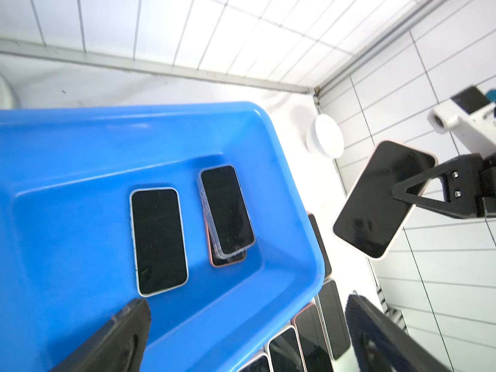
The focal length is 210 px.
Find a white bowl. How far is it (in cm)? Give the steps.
Position in the image: (325, 135)
Opposite edges: (321, 154), (331, 117)
Span in the image = √((331 − 321)² + (154 − 117)²) = 38 px
True span ≈ 11.2 cm
Depth = focal length × true span / span in the image = 210 × 11.2 / 38 = 61.9 cm
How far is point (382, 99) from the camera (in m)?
0.587
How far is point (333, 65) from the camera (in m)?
0.633
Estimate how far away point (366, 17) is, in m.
0.489
